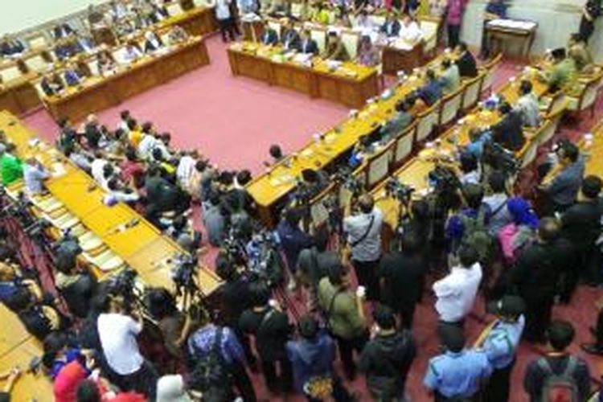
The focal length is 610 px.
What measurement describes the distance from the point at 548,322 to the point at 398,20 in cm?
923

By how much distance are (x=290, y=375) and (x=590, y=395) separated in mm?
3080

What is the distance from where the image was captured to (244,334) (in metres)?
6.87

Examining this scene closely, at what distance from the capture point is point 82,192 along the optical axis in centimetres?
1030

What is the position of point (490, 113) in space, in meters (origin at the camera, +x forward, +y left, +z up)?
(10.23, -3.17, 1.47)

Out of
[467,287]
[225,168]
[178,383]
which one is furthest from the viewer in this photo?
[225,168]

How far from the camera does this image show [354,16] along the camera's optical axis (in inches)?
613

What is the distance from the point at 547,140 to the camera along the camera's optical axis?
31.9ft

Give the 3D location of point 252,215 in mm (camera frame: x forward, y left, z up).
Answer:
(9430, 754, -230)

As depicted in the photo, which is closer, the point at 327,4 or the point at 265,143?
the point at 265,143

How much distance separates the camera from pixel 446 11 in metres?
14.2

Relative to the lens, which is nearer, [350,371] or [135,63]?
[350,371]

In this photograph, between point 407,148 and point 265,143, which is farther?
point 265,143

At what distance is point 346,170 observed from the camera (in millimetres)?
9078

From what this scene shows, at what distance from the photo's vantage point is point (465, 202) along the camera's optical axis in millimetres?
6930

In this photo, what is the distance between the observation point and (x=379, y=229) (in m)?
7.17

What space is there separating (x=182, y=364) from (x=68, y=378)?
5.19 feet

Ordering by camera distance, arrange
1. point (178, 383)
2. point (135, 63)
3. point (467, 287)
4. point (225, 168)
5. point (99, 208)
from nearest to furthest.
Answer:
point (178, 383), point (467, 287), point (99, 208), point (225, 168), point (135, 63)

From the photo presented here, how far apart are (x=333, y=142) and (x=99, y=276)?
15.0 feet

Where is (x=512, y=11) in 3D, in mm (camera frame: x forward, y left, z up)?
(13555, -4700, 4216)

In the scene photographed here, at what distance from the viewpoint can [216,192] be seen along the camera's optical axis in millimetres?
8961

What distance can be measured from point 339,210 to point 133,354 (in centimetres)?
370

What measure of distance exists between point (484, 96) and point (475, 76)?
99 cm
